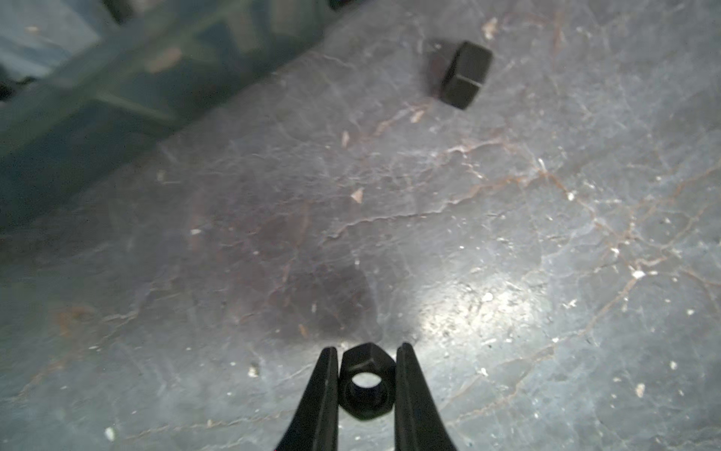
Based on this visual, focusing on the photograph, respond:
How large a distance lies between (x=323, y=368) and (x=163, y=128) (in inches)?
4.35

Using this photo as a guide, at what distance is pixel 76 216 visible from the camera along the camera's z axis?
11.6 cm

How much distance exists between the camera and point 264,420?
0.12 metres

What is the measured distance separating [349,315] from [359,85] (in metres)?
0.10

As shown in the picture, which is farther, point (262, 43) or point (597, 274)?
point (597, 274)

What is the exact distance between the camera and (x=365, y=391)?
8.7 cm

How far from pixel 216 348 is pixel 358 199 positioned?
0.315 ft

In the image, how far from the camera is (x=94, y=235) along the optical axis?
11.7cm

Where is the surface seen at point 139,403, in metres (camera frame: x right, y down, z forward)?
(-0.112, 0.086, 0.124)

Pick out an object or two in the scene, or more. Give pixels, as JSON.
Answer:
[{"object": "black nut", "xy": [365, 406]}]

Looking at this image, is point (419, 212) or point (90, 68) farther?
point (419, 212)

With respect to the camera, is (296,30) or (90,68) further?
(296,30)

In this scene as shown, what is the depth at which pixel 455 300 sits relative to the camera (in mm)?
119

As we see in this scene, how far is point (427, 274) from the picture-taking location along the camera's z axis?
11.8 centimetres

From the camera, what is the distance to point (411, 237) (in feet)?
0.38

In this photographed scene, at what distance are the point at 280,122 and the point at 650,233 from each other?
0.582ft

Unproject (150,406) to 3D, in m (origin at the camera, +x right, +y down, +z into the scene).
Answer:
(-0.106, 0.087, 0.124)

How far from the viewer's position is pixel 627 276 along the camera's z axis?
0.389 feet
